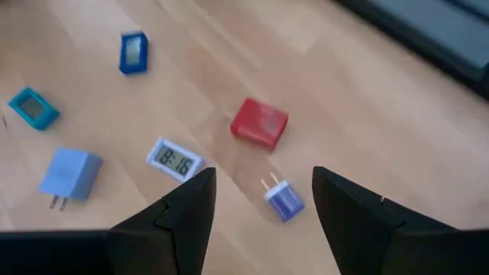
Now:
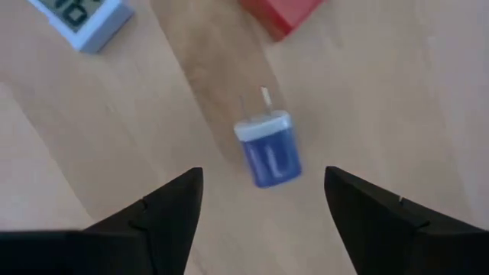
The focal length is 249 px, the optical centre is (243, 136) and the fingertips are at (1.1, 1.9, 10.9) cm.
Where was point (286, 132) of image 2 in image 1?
[288, 186]
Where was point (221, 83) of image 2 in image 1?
[251, 180]
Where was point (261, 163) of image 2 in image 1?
[281, 207]
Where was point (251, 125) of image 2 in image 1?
[270, 190]
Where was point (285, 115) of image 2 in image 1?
[284, 179]
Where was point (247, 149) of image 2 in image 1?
[272, 202]
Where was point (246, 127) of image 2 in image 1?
[268, 192]
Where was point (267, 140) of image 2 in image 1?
[280, 194]
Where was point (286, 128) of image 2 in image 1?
[288, 184]
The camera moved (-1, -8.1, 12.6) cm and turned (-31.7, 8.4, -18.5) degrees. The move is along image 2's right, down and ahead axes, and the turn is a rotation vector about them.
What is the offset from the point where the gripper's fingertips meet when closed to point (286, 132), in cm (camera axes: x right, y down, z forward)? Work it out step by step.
In image 1: (288, 186)
Lens distortion: small
With the camera's turn undone = (288, 186) rotated by (31.7, -8.4, 18.5) degrees = (256, 53)
Parallax in y = 53 - 132 = -79 px
Pixels from centre = 53 - 136 = -83 px
Depth = (focal length · move down - pixels from centre · move ahead) / parallax = (249 · (-8.1) - (-83) · 12.6) / (-79) = (-2016.9 - (-1045.8)) / (-79) = -971.1 / (-79) = 12.3 cm
Right of the camera = (x - centre x) · depth / focal length = (286 - 243) · 12.3 / 249 = 2.1 cm
Down from the camera = (y - centre y) · depth / focal length = (132 - 136) · 12.3 / 249 = -0.2 cm
From the fingertips = (right, down, depth) - fingertips = (2.1, -0.2, 12.3) - (1.1, 1.9, 10.9) = (1.0, -2.1, 1.4) cm
Is that point where the fingertips would close? no
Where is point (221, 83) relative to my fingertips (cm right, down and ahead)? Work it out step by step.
In image 1: (251, 180)
Lens distortion: small
With the camera's turn undone = (251, 180) rotated by (31.7, -8.4, 18.5) degrees = (222, 33)
Parallax in y = 33 - 83 = -50 px
Pixels from centre = 33 - 136 = -103 px
Depth = (focal length · move down - pixels from centre · move ahead) / parallax = (249 · (-8.1) - (-103) · 12.6) / (-50) = (-2016.9 - (-1297.8)) / (-50) = -719.1 / (-50) = 14.4 cm
Right of the camera = (x - centre x) · depth / focal length = (221 - 243) · 14.4 / 249 = -1.3 cm
Down from the camera = (y - centre y) · depth / focal length = (83 - 136) · 14.4 / 249 = -3.1 cm
From the fingertips = (right, down, depth) - fingertips = (-1.3, -3.1, 14.4) - (1.1, 1.9, 10.9) = (-2.4, -5.0, 3.5) cm
Is that point where the fingertips would close? no
